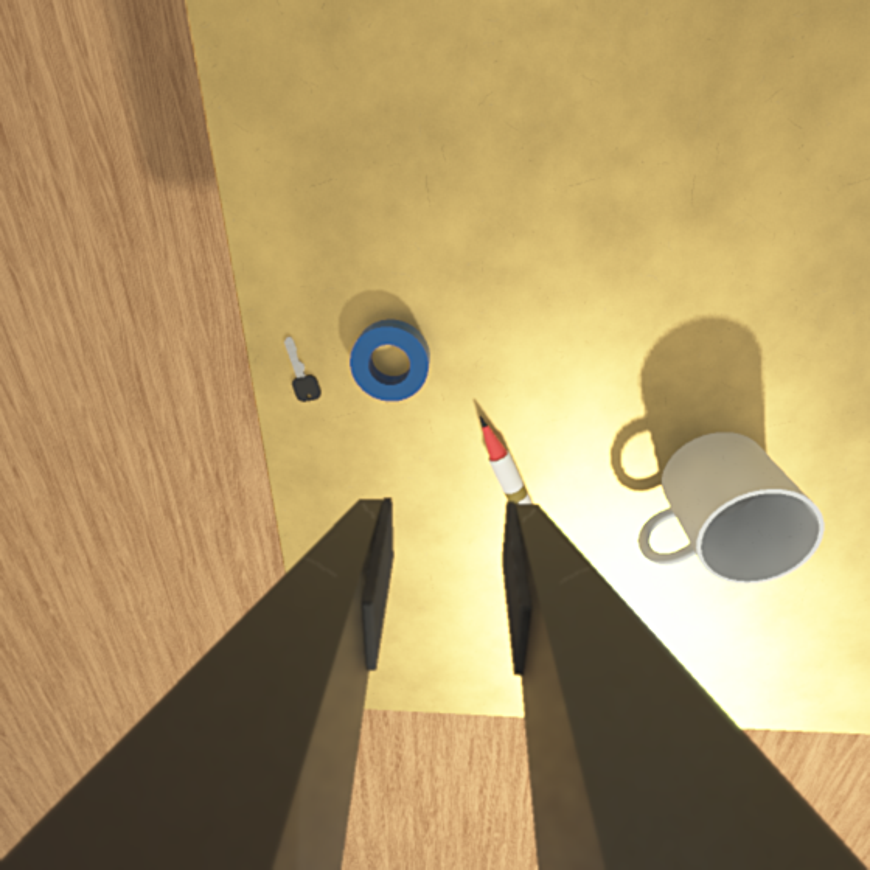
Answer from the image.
Input: What advance is still needed to bring the fingertips level with the key?
Output: ~31.7 cm
Input: Quick one: is the key leftward of the tool tip? True or false?
Output: true
Input: Tell me which way, left or right, the TCP should go for the mug.
Output: right
Input: In the direction the gripper is pointing, how far off is the roll of tape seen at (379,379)?
Output: ~30.5 cm
